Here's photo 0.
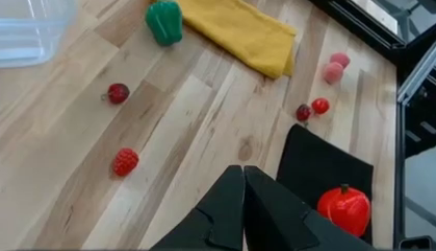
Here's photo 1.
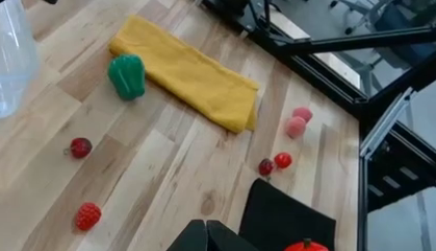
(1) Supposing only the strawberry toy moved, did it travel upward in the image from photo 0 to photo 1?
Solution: no
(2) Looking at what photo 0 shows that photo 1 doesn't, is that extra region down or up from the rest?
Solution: down
